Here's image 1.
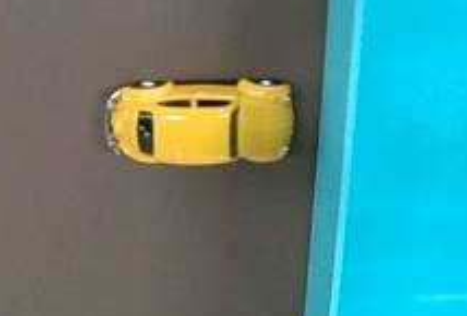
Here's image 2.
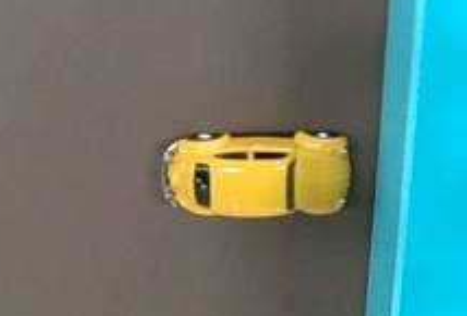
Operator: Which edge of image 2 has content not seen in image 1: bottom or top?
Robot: top
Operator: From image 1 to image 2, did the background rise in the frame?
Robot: no
